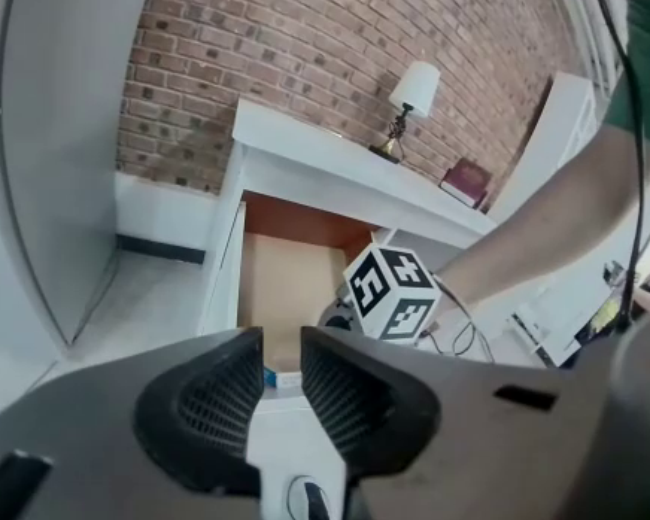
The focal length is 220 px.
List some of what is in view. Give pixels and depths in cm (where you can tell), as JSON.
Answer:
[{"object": "book", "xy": [465, 182], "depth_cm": 83.5}, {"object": "small lamp", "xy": [412, 102], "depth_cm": 64.3}, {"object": "tall white cabinet", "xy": [21, 54]}, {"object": "brick wall", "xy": [291, 11], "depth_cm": 43.6}]

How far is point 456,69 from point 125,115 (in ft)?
4.560

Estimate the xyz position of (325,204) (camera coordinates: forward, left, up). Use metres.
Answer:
(0.360, -0.003, 0.089)

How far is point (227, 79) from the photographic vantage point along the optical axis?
20.61 inches

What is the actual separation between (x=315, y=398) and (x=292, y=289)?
1.119 feet

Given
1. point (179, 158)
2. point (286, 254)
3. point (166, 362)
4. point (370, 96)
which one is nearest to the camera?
point (166, 362)

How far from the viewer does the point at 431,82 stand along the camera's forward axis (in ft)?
2.039

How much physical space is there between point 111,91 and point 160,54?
8.51 inches

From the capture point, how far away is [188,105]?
0.529 metres

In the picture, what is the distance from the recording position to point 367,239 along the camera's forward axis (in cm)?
48.6

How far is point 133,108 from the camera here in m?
0.453

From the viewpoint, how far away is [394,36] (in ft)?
1.937

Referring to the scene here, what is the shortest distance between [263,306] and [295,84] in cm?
71.9

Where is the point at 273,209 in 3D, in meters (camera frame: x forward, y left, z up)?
(0.384, 0.091, 0.090)

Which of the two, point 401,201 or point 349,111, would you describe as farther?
point 349,111

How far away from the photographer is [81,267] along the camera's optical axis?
426 millimetres

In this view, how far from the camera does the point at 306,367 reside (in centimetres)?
11.5
